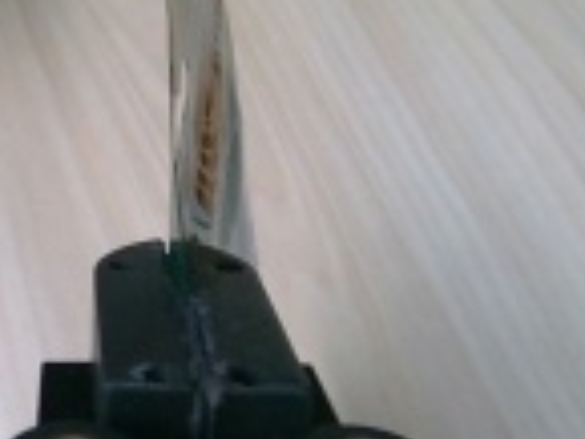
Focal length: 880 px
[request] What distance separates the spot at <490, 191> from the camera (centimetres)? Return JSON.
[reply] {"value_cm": 34.7}
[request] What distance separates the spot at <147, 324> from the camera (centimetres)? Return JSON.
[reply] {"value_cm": 8.9}
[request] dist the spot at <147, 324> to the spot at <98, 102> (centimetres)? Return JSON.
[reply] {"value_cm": 30.2}
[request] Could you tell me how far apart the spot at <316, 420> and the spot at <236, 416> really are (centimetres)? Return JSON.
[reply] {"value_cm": 0.9}
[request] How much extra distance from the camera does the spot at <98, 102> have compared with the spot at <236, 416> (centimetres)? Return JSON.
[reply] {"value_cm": 29.9}
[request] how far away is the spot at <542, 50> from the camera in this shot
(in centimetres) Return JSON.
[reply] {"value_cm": 37.0}
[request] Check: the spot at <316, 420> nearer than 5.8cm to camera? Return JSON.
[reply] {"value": false}
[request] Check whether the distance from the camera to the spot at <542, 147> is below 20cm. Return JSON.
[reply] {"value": false}
